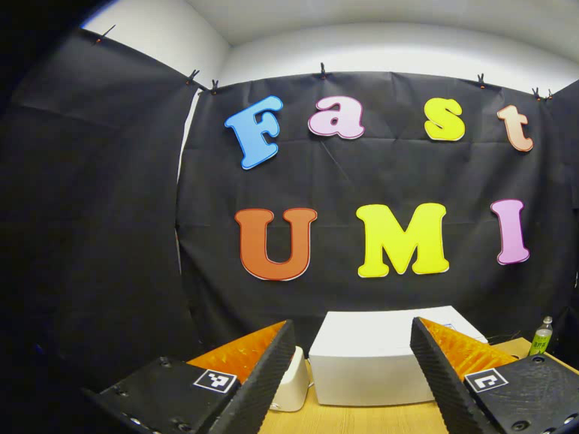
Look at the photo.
### Let me know the depth of pixel [487, 181]. Roughly is fine.
65 centimeters

### If I'm looking through this camera, how far away is pixel [240, 323]? Roughly is fine.
84 centimeters

### what depth is pixel [336, 257] at
Roughly is fine.
80 centimeters

### Give me the range from the camera to pixel [320, 218]. Roughly is fine.
83 centimeters

